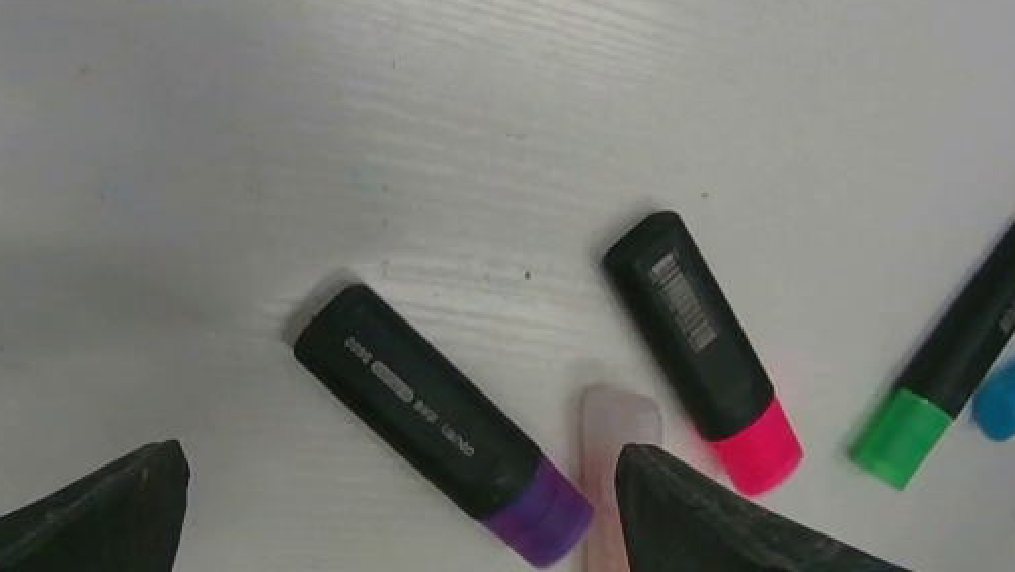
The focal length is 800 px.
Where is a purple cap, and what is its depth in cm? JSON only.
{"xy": [543, 522], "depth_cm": 22.4}
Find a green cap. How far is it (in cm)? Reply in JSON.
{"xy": [908, 426], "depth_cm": 27.8}
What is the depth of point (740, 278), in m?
0.236
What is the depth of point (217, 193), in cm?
16.9
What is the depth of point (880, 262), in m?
0.255
